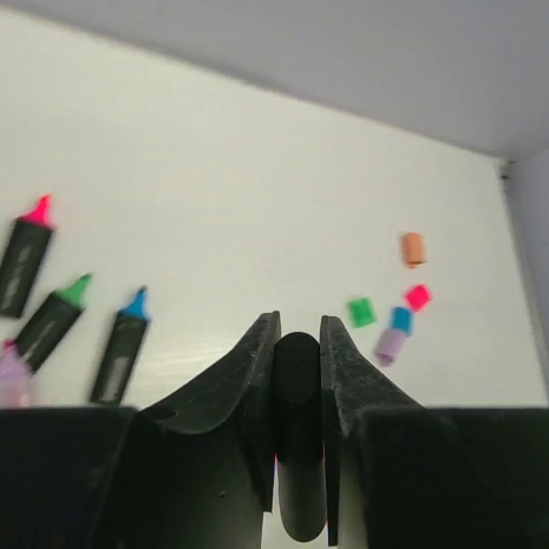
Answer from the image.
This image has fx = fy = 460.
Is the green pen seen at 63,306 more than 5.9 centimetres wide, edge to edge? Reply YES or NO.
NO.
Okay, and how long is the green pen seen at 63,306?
8 centimetres.
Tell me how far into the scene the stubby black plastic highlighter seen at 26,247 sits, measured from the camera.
34 centimetres.
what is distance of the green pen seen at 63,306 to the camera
34 centimetres.
